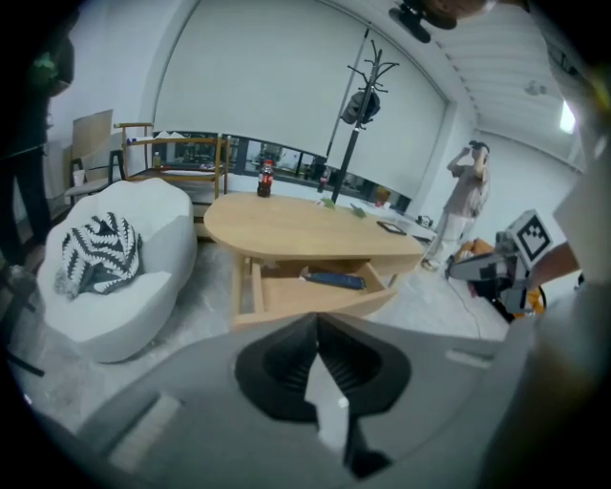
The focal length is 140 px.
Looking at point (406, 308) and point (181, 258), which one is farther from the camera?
point (406, 308)

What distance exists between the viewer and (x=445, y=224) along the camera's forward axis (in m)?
1.357

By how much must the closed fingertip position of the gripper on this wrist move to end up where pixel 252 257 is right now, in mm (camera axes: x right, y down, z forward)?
(-147, -7, 200)

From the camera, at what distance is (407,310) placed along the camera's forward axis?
0.837m

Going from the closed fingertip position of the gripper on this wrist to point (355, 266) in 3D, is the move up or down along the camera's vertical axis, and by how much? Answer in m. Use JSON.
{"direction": "down", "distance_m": 0.045}

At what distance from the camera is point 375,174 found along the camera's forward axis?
170.0 cm

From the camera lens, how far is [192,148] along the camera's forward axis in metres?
1.135

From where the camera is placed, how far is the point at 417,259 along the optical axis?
22.71 inches

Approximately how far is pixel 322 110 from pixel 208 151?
123.7cm

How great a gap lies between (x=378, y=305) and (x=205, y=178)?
0.992m

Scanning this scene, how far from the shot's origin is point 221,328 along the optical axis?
18.45 inches

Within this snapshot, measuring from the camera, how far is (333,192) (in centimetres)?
109.3

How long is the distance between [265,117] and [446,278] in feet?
8.989

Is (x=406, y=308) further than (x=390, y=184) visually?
No

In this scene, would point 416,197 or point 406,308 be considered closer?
point 406,308

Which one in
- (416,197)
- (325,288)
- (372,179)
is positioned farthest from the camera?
(416,197)

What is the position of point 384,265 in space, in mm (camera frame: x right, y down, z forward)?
(254, 105, 488)

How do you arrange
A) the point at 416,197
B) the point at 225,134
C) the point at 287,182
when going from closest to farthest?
1. the point at 225,134
2. the point at 287,182
3. the point at 416,197

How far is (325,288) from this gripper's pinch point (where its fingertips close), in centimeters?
28.1

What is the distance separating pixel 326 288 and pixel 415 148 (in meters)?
2.403

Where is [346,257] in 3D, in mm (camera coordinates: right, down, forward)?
(82, 52, 364)

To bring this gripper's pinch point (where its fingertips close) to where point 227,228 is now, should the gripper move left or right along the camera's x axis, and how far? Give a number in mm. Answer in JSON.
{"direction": "left", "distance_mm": 214}

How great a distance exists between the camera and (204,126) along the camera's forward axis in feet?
2.895

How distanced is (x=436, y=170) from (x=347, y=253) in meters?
2.592

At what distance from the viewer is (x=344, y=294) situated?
376 millimetres

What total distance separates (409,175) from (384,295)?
2290 mm

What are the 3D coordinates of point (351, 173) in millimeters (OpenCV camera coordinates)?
(445, -756, 1602)
